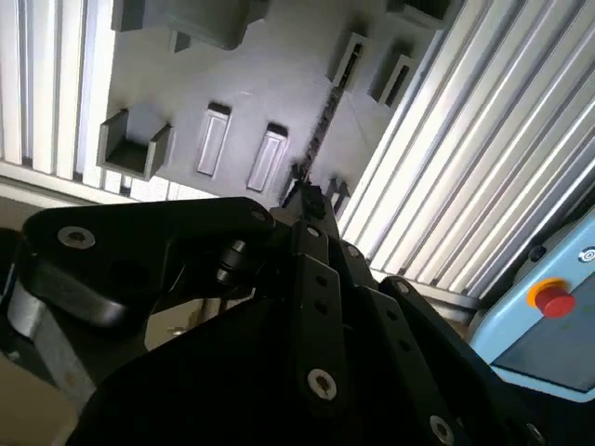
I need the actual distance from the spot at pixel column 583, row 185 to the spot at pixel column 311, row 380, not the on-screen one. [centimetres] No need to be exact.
38 centimetres
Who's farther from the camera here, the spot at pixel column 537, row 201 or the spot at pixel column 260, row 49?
the spot at pixel column 537, row 201
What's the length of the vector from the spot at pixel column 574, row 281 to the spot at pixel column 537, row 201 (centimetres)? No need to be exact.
8 centimetres
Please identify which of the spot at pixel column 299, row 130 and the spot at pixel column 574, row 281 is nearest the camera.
the spot at pixel column 299, row 130
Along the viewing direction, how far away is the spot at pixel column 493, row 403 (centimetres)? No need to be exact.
8 centimetres
